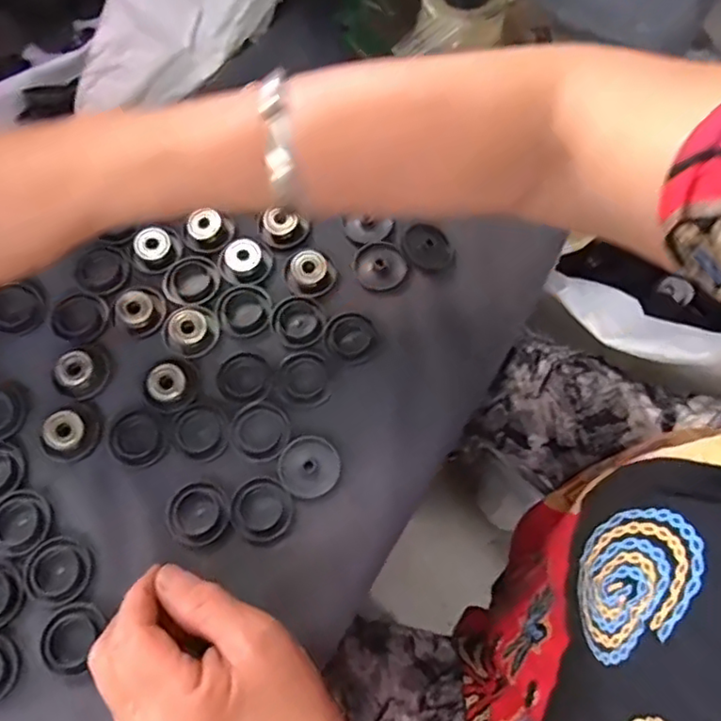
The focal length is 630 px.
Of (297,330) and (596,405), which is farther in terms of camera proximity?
(596,405)

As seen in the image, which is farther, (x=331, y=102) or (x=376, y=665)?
(x=376, y=665)

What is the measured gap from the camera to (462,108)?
0.253 meters

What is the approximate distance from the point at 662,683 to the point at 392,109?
0.241m

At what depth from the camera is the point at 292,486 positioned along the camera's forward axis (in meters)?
0.348

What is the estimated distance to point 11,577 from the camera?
33.1 centimetres

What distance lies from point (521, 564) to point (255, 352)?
0.891ft

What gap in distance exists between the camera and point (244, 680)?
264 mm

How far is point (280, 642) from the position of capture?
0.281 metres

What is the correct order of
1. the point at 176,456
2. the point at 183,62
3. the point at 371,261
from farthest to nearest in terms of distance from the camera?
1. the point at 183,62
2. the point at 371,261
3. the point at 176,456

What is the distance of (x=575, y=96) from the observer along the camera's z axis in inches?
9.73

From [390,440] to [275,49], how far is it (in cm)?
30.7

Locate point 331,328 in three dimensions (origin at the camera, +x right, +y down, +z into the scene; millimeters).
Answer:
(-18, -19, 382)

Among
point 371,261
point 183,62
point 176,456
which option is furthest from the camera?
point 183,62

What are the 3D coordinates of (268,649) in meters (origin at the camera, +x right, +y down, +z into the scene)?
(-0.040, 0.127, 0.276)

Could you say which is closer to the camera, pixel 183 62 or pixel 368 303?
pixel 368 303

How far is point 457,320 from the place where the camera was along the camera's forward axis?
384 mm

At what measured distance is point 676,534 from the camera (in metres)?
0.248

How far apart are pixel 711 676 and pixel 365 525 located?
0.568 ft

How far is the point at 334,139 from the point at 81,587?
26.2 cm

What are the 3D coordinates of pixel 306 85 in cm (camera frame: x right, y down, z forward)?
(-2.3, -11.5, 26.0)

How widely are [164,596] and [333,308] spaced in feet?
0.613

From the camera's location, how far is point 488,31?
15.94 inches
